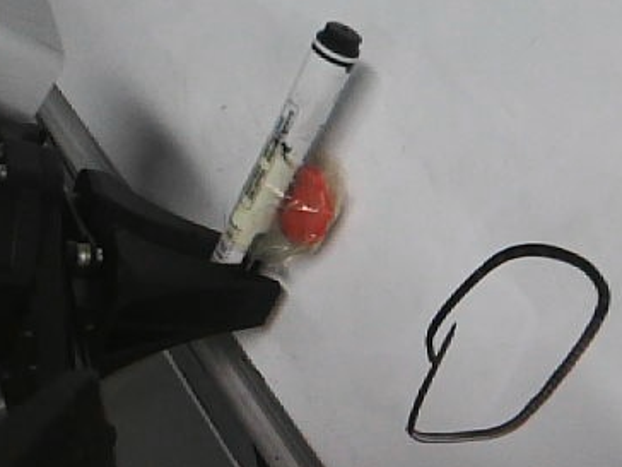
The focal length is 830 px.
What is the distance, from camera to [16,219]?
0.889 feet

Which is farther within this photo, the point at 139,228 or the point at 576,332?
the point at 139,228

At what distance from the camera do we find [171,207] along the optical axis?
37.9 centimetres

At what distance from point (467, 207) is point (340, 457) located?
0.107 m

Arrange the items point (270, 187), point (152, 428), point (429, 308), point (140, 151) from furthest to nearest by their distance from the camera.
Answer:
point (152, 428) → point (140, 151) → point (270, 187) → point (429, 308)

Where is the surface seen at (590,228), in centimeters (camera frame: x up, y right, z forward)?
(0.1, 7.8, 22.8)

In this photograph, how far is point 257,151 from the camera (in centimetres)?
33.4

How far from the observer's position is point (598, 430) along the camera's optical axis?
0.229 meters

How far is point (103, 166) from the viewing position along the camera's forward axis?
0.415m

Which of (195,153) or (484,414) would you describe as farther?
(195,153)

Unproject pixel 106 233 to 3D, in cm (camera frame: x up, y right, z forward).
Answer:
(0.0, -6.7, 28.7)

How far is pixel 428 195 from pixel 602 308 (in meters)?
0.070

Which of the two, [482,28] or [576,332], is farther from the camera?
[482,28]

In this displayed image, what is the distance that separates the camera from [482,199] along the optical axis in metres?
0.255

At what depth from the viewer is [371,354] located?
11.49 inches

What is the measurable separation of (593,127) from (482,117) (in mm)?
38

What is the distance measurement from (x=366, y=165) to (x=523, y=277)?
7.3cm

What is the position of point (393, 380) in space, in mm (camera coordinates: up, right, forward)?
(-50, 28, 285)

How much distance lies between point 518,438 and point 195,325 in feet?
0.396

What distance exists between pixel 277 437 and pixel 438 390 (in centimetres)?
8.1

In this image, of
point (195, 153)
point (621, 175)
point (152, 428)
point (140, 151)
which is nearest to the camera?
point (621, 175)

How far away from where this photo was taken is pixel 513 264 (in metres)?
0.248

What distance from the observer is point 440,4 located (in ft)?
0.872
